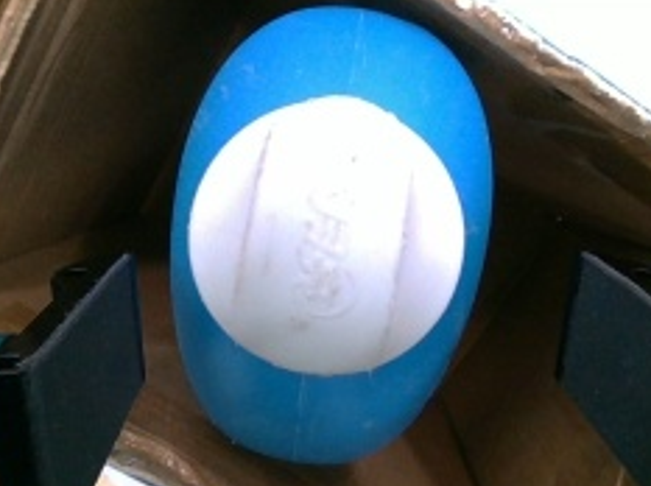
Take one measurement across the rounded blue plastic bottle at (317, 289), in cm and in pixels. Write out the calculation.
Physical size ≈ 8.4 cm
Opposite edges: (287, 459), (368, 11)
Apparent size = √((368 - 287)² + (459 - 11)²) = 455 px
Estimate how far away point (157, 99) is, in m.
0.193
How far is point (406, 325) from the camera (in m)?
0.096
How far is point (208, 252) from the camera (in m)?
0.095
